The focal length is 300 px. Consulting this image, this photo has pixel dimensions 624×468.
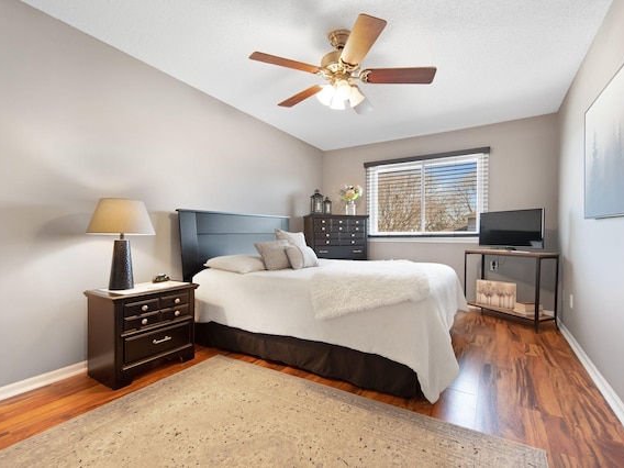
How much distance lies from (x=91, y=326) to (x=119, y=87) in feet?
6.35

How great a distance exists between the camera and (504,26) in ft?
6.89

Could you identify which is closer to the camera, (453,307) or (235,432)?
(235,432)

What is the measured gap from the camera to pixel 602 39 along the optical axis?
2.02 m

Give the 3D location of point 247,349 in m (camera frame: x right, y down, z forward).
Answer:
(-0.55, 1.00, 2.59)

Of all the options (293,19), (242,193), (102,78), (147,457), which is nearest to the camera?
(147,457)

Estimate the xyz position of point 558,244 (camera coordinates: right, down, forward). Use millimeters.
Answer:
(2921, 124, 3414)

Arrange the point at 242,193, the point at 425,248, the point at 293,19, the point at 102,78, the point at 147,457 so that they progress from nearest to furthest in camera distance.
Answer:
the point at 147,457 → the point at 293,19 → the point at 102,78 → the point at 242,193 → the point at 425,248

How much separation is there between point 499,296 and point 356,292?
97.2 inches

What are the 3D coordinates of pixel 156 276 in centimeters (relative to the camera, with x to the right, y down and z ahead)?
(-138, 38, 271)

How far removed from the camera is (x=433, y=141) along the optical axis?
4.41 metres

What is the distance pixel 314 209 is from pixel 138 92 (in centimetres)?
277

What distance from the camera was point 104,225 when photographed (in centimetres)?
211

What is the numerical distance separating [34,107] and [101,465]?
226 cm

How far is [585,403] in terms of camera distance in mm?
1757

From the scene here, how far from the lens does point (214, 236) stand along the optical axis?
10.8ft

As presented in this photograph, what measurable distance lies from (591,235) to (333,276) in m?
2.01

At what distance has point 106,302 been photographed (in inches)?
82.9

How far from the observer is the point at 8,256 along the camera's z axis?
201 cm

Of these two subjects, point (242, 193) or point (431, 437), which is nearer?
point (431, 437)

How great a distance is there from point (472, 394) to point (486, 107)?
3160 mm

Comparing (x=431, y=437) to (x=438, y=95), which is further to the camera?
(x=438, y=95)

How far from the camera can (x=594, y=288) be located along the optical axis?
83.5 inches
